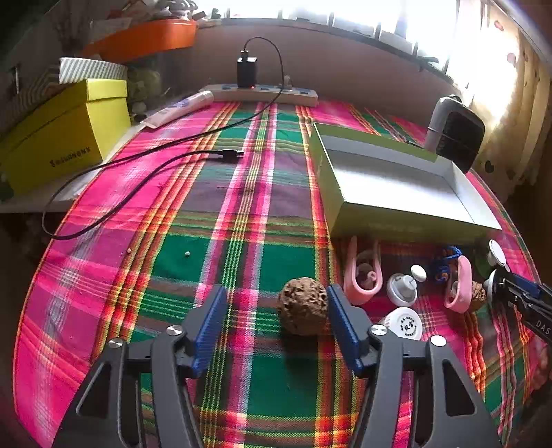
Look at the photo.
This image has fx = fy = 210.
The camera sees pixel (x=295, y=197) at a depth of 0.18 m.
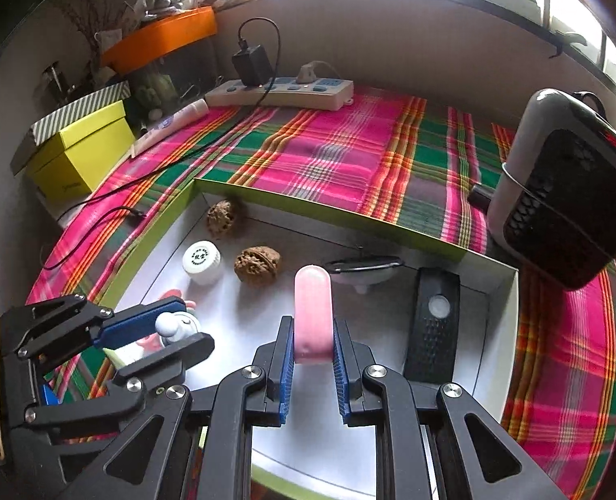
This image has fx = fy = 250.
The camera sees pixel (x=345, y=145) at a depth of 0.24 m.
